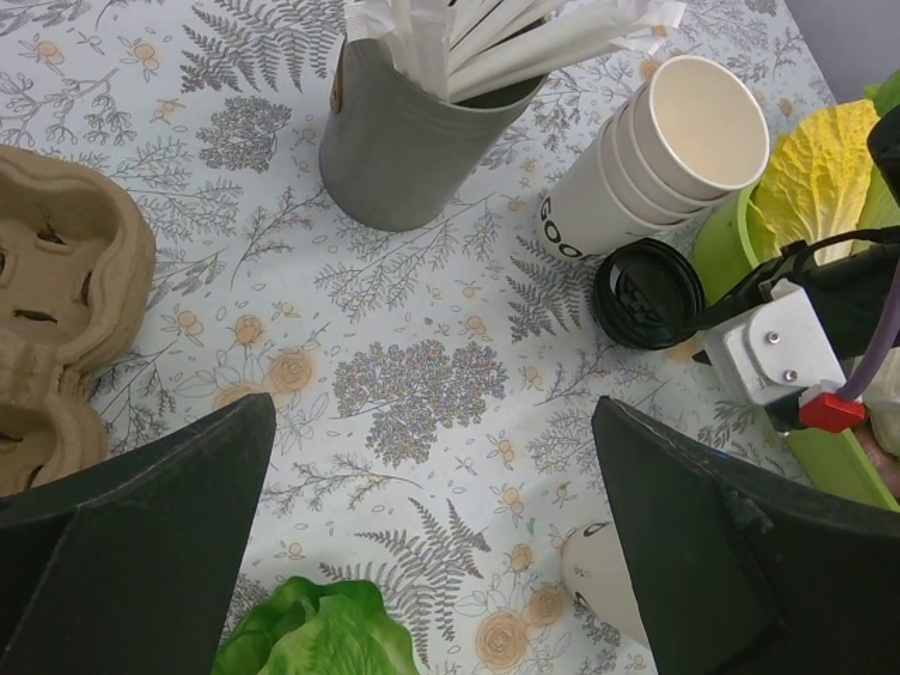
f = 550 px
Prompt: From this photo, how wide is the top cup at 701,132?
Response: 8.5 cm

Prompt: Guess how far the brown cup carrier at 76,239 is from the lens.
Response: 30.7 cm

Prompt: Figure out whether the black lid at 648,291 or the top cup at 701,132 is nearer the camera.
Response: the top cup

